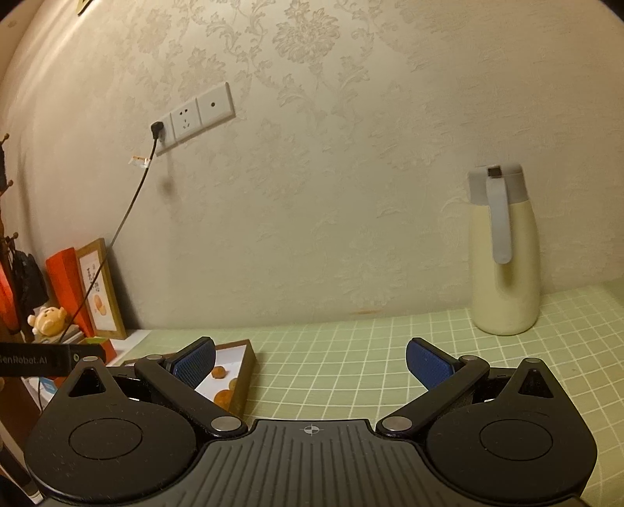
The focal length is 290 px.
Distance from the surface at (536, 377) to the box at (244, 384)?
17.5 in
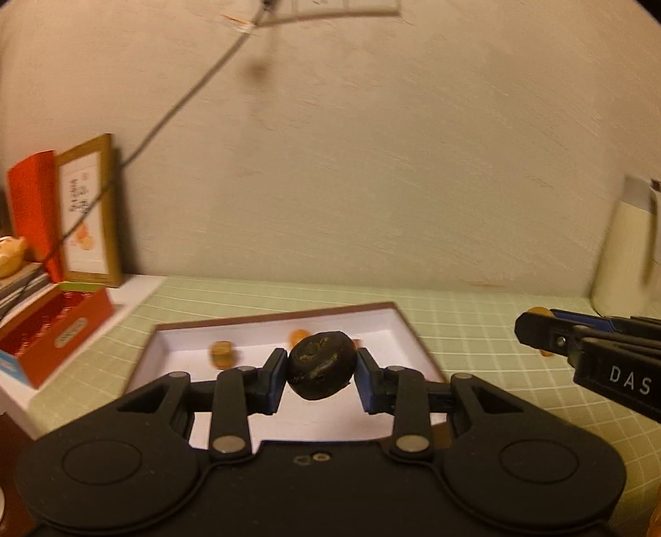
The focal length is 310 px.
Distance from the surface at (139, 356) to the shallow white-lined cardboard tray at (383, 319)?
12.6 in
